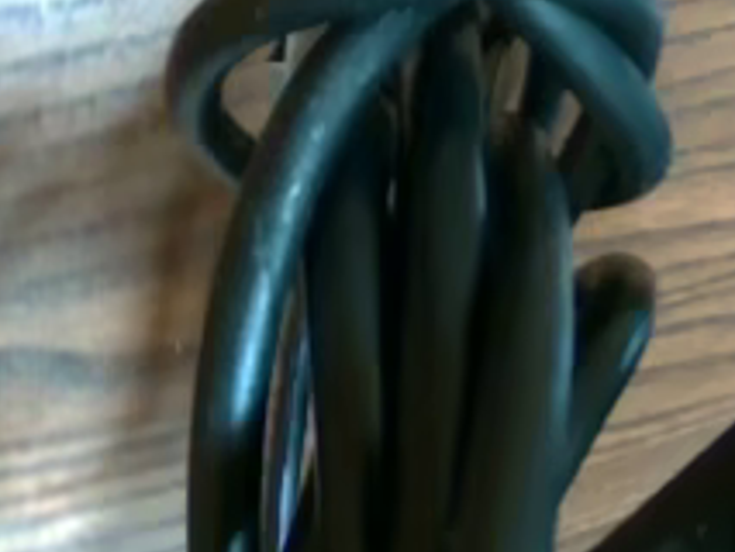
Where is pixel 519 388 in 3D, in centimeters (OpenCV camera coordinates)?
(0.9, 0.7, 7.1)

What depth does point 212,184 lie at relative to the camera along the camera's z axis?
0.624 feet

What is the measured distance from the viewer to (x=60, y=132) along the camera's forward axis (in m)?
0.18

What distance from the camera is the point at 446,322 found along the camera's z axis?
7.6 cm

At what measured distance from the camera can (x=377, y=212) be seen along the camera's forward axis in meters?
0.08

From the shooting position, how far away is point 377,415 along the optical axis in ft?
0.25

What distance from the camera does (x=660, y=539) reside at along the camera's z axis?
13.9cm

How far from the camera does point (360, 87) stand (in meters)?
0.08

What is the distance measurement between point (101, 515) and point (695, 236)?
14.1cm

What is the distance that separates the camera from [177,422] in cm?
19.3

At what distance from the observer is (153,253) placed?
0.19 meters

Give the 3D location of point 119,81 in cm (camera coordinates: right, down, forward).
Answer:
(-4.0, -3.1, 17.9)

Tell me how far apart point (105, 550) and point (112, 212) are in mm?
58

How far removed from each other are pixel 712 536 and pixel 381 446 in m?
0.08

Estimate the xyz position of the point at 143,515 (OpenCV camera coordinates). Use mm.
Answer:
(-39, 42, 192)

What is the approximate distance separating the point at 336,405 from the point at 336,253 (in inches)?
0.44
